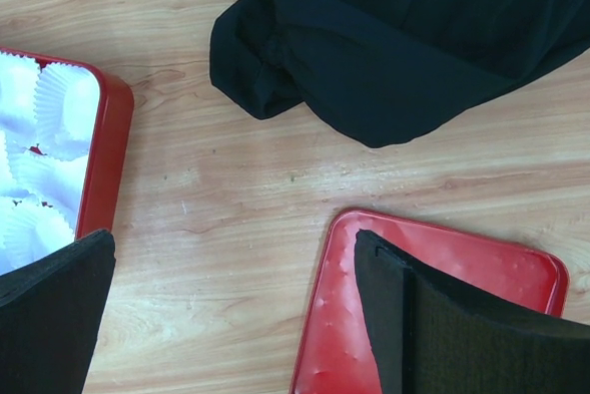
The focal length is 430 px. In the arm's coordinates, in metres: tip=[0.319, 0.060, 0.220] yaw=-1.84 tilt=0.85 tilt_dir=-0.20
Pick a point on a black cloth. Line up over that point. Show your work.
Black cloth: pixel (388, 33)
Going straight down, the gripper lands at: (263, 202)
Gap right in the picture ≈ 0.079 m
Gap up in the picture ≈ 0.108 m
Picture right, in the arm's axes = (cos(yaw), sin(yaw)) = (cos(-1.84), sin(-1.84)) = (-0.266, -0.964)
Picture up, in the arm's axes = (-sin(yaw), cos(yaw)) = (0.964, -0.266)
Move = gap right * picture right + gap up * picture up = 0.079 * (-0.266, -0.964) + 0.108 * (0.964, -0.266) = (0.083, -0.105) m
Goal = tip + move = (0.319, 0.060) + (0.083, -0.105) = (0.402, -0.045) m
Distance to move = sqrt(0.083^2 + (-0.105)^2) = 0.134 m
Lined up before moving (within 0.02 m)? 0.134 >= 0.02, so no
